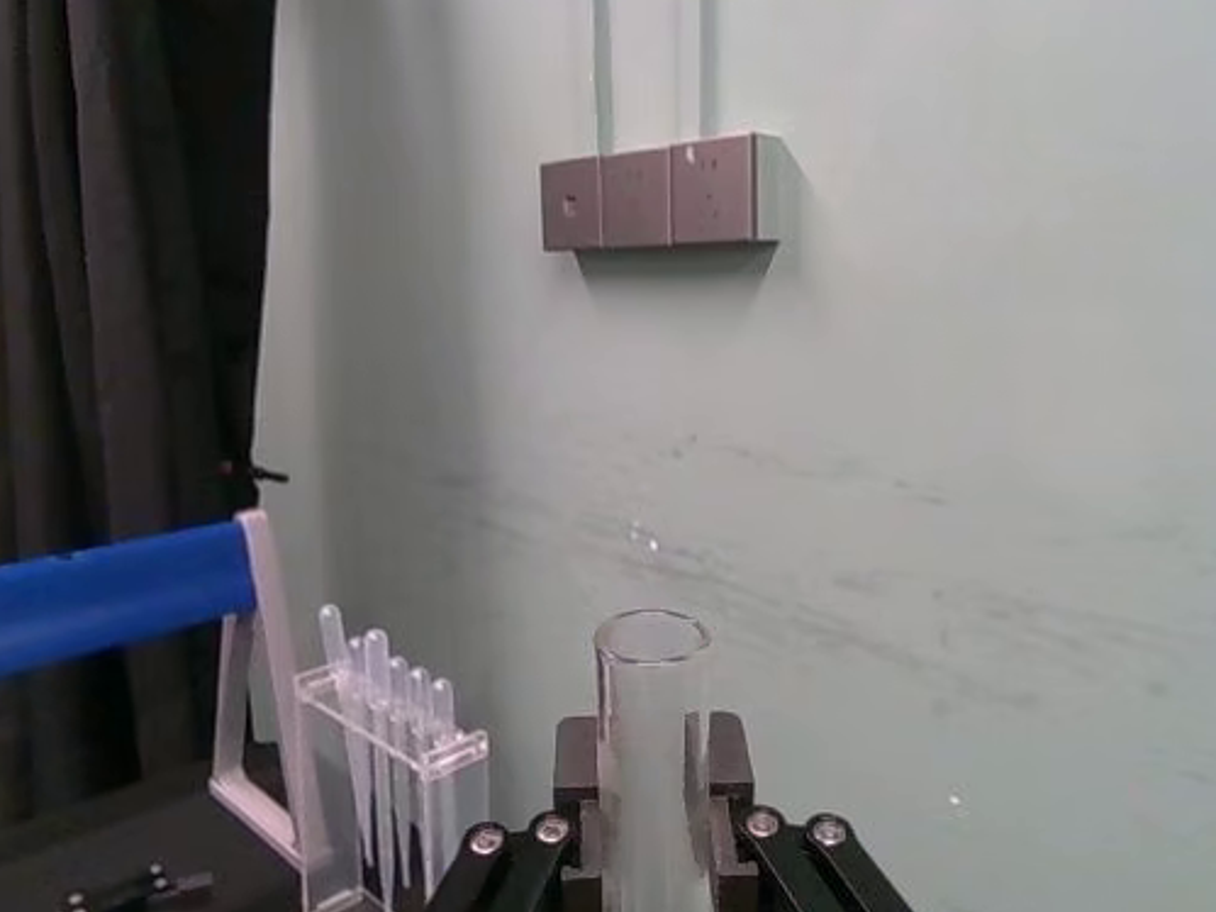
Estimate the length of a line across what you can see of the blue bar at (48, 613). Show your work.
Real size ≈ 7.2 cm
Opposite edges: (36, 559), (58, 659)
Apparent size = sqrt((58 - 36)^2 + (659 - 559)^2) = 102 px
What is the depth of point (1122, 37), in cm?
60.4
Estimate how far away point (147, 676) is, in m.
1.059
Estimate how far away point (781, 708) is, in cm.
87.0
